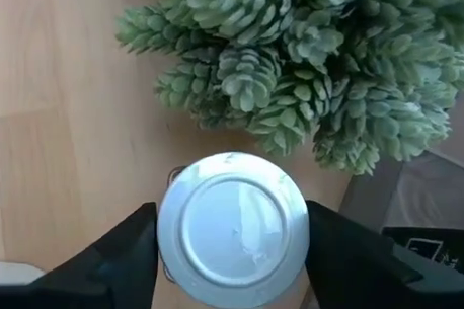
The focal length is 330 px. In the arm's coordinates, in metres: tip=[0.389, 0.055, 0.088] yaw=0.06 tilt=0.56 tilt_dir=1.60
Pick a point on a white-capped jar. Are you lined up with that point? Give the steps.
White-capped jar: pixel (234, 228)
Where the gripper would land: (229, 217)
Error right in the image: about -0.001 m
Error up in the image: about -0.004 m
Image right, in the arm's axes = (cos(yaw), sin(yaw)) = (cos(0.06), sin(0.06)) = (0.998, 0.060)
Image up, in the arm's axes = (-sin(yaw), cos(yaw)) = (-0.060, 0.998)
Move = error right * image right + error up * image up = -0.001 * (0.998, 0.060) + (-0.004) * (-0.060, 0.998) = (-0.001, -0.004) m
Goal = tip + move = (0.389, 0.055) + (-0.001, -0.004) = (0.388, 0.051) m
Length of the move = sqrt((-0.001)^2 + (-0.004)^2) = 0.004 m
Lined up (within 0.02 m)? 0.004 < 0.02, so yes
